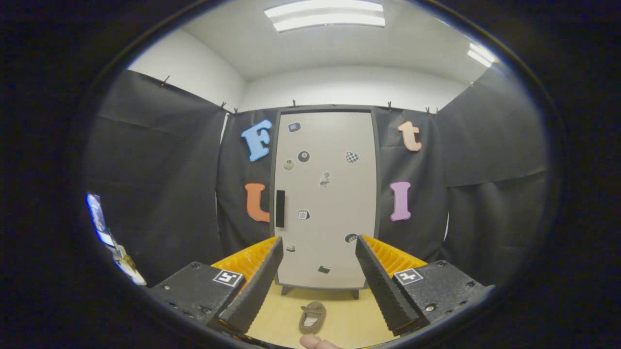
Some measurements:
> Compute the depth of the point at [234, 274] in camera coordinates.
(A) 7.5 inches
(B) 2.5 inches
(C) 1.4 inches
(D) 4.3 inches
B
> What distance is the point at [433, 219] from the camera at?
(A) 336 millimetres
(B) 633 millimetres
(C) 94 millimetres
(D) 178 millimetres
B
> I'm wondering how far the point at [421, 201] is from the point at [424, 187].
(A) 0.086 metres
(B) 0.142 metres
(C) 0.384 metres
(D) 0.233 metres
A
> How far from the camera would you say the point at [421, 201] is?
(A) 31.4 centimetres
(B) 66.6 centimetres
B
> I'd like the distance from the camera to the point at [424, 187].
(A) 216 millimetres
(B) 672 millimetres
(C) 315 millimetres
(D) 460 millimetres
B
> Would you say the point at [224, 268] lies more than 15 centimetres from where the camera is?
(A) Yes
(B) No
B
